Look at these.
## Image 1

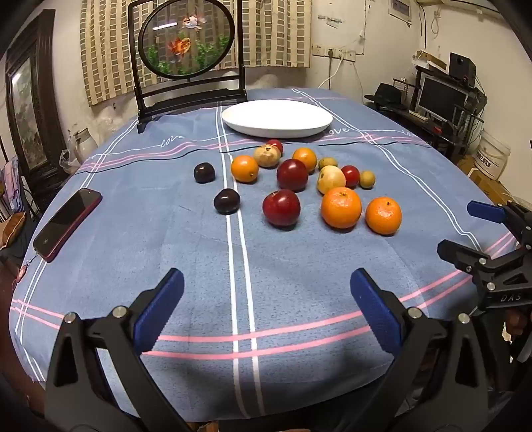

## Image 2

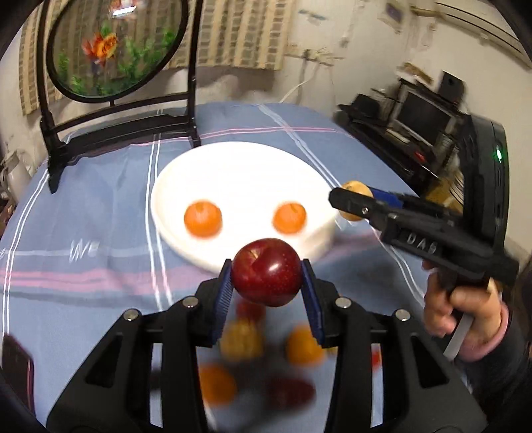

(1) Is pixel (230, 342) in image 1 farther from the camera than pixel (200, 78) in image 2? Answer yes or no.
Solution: No
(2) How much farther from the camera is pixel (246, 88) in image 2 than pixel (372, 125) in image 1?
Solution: 505 millimeters
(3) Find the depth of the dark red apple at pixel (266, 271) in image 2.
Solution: 102 millimeters
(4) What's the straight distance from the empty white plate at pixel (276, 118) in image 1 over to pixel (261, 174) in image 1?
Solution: 253 millimeters
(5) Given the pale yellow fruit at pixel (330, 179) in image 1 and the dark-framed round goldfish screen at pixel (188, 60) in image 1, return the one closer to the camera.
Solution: The pale yellow fruit
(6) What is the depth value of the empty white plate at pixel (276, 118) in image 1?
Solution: 476 millimeters
